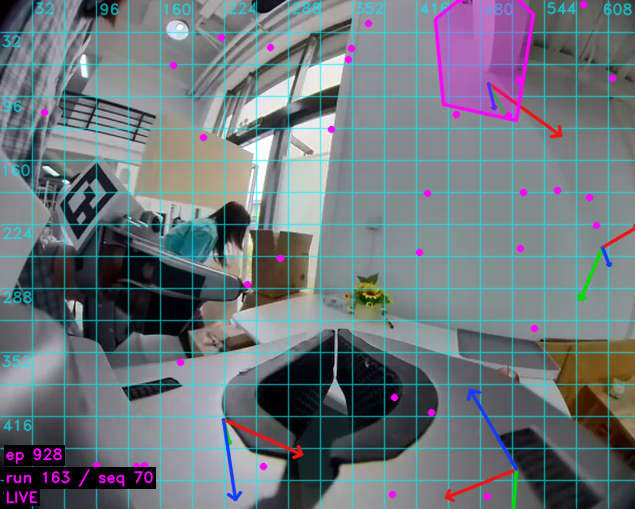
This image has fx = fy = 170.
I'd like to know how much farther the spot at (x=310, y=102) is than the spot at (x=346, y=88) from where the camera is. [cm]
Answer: 50.9 cm
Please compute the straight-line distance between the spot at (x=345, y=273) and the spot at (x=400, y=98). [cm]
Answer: 127.0 cm
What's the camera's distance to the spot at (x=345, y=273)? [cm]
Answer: 111.7 cm
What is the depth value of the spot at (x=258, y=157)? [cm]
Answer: 238.0 cm
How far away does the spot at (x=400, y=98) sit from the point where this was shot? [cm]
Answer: 85.6 cm
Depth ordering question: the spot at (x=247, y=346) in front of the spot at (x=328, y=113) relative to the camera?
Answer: Yes
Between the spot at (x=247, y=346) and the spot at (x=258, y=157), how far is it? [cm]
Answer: 254.3 cm
